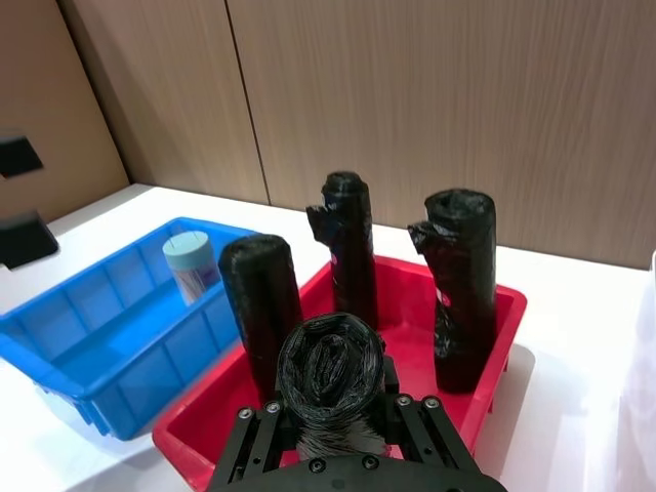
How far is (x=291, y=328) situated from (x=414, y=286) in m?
0.152

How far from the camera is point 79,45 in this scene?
740mm

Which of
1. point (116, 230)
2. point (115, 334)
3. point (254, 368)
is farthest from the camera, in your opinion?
point (116, 230)

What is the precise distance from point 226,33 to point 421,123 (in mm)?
311

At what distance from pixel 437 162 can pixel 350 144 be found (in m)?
0.123

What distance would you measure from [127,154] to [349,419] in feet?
2.855

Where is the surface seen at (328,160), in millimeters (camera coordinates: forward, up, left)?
(587, 125, -4)

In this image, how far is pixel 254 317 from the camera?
255 millimetres

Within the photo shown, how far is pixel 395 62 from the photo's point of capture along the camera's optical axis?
46.7 cm

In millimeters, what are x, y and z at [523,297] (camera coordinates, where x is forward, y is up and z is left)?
(320, -41, -157)

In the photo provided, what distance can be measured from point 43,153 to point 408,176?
2.134 ft

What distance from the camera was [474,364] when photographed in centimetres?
31.0

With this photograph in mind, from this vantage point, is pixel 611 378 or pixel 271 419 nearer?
pixel 271 419

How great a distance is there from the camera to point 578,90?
38.8cm

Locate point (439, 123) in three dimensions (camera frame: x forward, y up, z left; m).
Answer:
(0.476, 0.146, -0.134)

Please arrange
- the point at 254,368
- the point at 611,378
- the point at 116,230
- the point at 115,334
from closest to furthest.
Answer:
the point at 254,368
the point at 611,378
the point at 115,334
the point at 116,230

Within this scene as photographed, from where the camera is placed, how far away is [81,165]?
30.74 inches

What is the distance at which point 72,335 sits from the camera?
0.432m

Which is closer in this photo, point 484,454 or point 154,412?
point 484,454

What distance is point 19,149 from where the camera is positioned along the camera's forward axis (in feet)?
0.656

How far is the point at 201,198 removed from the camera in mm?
767

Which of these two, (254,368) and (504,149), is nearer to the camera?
(254,368)

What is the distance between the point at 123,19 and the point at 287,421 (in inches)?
29.33
